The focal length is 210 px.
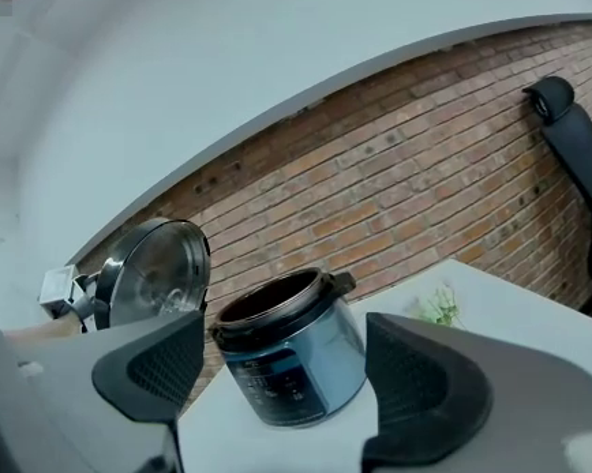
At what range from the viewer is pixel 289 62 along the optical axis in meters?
0.518

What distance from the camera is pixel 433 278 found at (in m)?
0.570

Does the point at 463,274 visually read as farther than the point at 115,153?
No

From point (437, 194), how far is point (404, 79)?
1.402 ft

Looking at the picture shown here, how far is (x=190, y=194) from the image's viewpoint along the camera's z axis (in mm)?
775

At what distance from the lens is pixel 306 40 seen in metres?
0.498

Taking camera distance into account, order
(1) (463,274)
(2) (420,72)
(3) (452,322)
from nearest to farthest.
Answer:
(3) (452,322), (1) (463,274), (2) (420,72)

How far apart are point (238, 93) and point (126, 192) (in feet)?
2.019

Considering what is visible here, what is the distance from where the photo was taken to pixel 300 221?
27.74 inches

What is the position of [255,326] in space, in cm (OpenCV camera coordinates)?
(-5.5, 12.7, 27.7)

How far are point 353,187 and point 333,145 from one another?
16.1cm

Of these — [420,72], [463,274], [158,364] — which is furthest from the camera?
[420,72]

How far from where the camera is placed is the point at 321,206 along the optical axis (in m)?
0.687

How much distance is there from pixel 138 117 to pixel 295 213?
788 mm

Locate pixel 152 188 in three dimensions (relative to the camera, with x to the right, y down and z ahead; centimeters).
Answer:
(-54.9, -17.4, 66.5)

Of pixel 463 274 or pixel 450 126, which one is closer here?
pixel 463 274

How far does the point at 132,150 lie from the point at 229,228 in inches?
21.33

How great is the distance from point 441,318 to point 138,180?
1023 millimetres

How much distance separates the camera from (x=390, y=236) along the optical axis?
2.144 feet

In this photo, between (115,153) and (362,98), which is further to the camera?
(115,153)

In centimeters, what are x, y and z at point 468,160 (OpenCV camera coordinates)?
(60.1, -24.6, 57.3)

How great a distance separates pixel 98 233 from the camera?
770mm

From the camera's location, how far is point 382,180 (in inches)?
25.22
